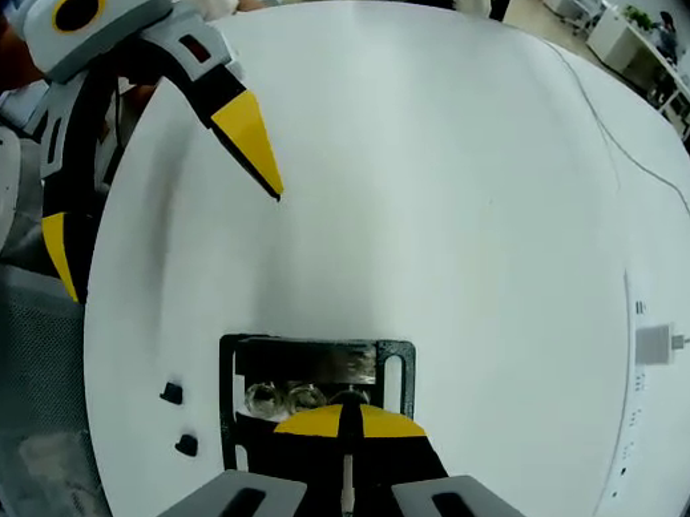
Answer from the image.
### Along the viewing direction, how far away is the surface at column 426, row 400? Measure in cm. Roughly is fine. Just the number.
17

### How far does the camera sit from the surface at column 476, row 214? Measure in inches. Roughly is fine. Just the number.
8

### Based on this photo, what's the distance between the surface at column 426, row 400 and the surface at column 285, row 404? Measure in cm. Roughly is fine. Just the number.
10

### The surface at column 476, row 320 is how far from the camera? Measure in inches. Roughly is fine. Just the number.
7

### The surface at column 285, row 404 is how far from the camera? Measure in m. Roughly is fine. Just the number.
0.13

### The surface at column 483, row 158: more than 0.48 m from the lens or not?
No.

